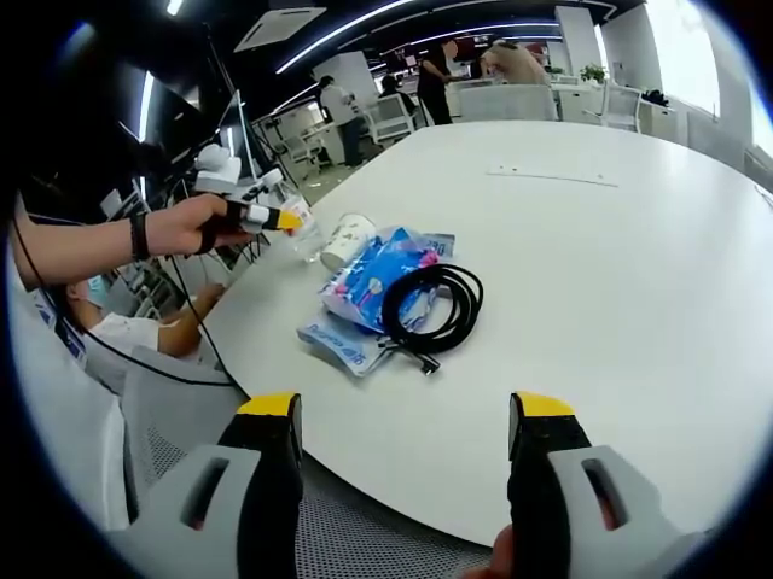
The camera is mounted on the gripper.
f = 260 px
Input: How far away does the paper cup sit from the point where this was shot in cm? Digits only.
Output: 37
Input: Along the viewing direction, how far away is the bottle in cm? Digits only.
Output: 41
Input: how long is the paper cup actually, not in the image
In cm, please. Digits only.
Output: 9
